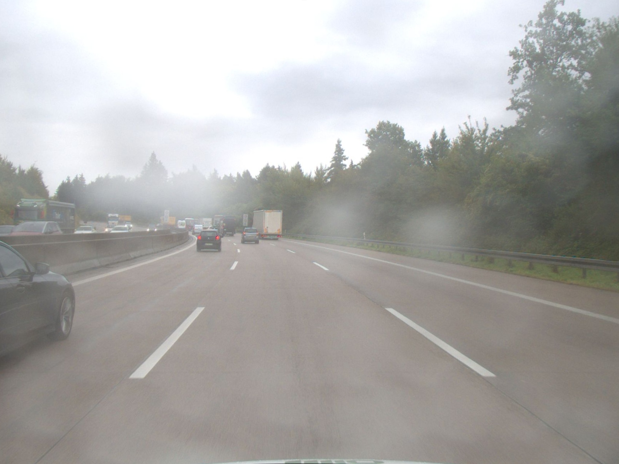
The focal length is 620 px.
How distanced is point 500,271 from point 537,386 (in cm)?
1904

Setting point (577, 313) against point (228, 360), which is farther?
point (577, 313)

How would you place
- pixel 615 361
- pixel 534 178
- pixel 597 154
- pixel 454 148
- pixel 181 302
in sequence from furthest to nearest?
pixel 454 148
pixel 534 178
pixel 597 154
pixel 181 302
pixel 615 361

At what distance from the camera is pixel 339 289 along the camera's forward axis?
16464 mm

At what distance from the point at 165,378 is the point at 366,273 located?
16431mm

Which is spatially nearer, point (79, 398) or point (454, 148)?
point (79, 398)

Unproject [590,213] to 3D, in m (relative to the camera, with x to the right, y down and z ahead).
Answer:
(12.35, -0.78, 27.61)

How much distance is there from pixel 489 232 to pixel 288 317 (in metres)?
31.2

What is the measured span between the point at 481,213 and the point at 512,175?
10.5 ft

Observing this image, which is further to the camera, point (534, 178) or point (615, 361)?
point (534, 178)

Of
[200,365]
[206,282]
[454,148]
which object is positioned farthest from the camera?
[454,148]

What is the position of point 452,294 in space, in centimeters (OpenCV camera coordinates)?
(351, 146, 1539)

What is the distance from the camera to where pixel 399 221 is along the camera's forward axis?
64392 mm

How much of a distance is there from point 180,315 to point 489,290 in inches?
351

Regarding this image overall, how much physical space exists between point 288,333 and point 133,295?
20.4 feet

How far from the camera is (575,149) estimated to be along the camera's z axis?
2822 centimetres

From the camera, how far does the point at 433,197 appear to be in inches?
2455

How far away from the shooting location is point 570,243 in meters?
28.2

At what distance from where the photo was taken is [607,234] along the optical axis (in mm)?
29473

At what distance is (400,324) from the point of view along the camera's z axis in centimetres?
1027

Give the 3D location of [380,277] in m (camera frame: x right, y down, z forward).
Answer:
(2.34, 1.43, 20.58)

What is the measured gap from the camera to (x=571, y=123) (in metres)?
27.9

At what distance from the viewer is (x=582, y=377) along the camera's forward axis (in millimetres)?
6653
